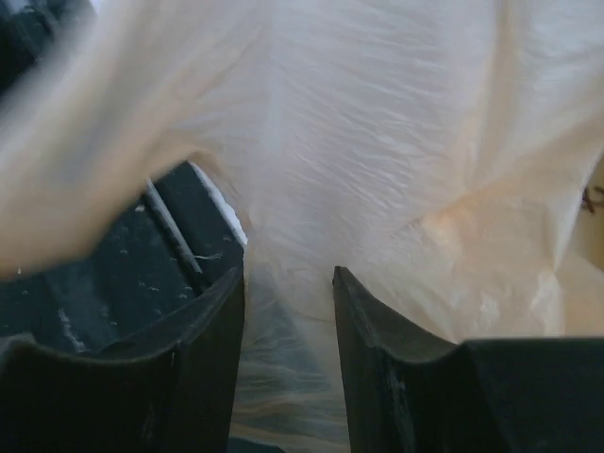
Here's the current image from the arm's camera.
How far does the camera sit from pixel (302, 284)?
[A] 7.2 cm
[B] 30.3 cm
[C] 3.5 cm
[D] 14.8 cm
D
Work out how far pixel (372, 121) is from the camera's viewpoint.
[A] 41.1 cm
[B] 15.3 cm
[C] 25.1 cm
B
Please verify whether the lens is less than 24 cm from pixel (450, 109).
[A] Yes
[B] No
A
State how much farther from the camera pixel (114, 236) is than pixel (427, 36).
[A] 4.2 cm
[B] 2.7 cm
[C] 6.6 cm
B
Pick the nearer of pixel (184, 432) and pixel (317, 227).
[A] pixel (184, 432)
[B] pixel (317, 227)
A
